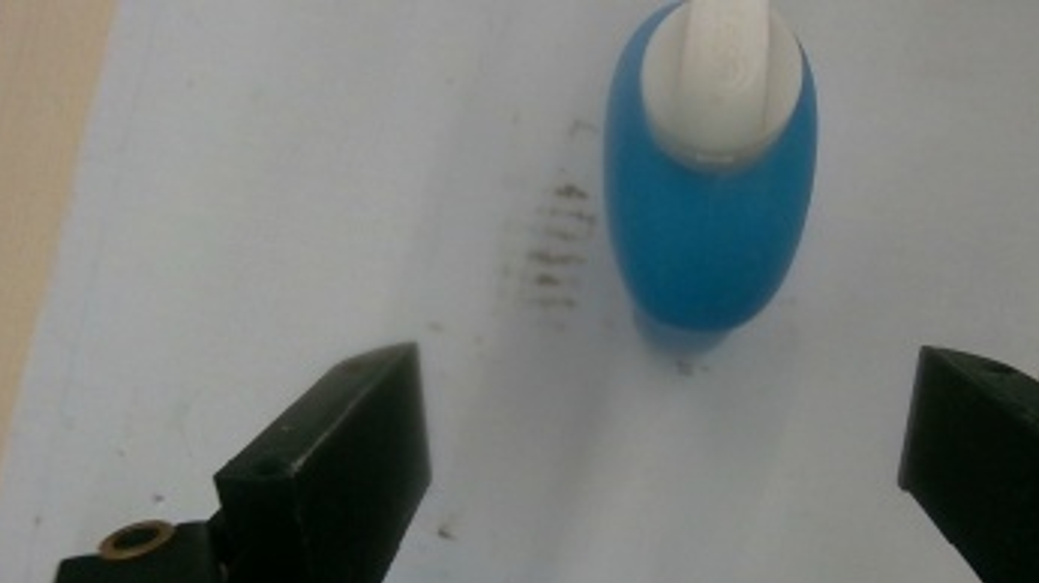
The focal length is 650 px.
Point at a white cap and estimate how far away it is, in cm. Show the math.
Position in the image: (722, 70)
Opposite edges: (644, 84), (800, 84)
Apparent size = 800 - 644 = 156 px
Real size ≈ 3.1 cm
Distance from the camera = focal length · real size / apparent size = 650 · 3.1 / 156 = 12.9 cm
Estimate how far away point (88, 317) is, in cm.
34.3
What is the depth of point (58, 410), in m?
0.343
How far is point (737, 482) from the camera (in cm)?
31.5
